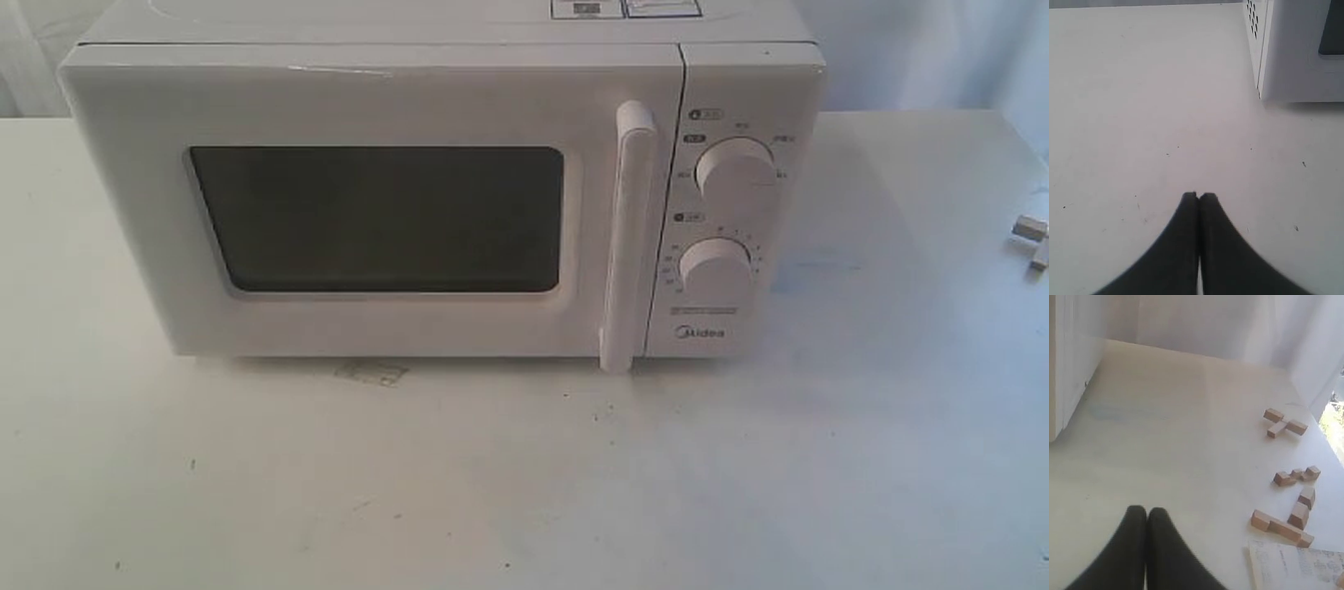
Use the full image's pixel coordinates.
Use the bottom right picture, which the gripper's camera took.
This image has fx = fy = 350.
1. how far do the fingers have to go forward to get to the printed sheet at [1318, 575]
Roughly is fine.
0.14 metres
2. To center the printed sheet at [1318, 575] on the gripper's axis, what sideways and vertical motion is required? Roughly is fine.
0.15 metres to the right; 0.14 metres down
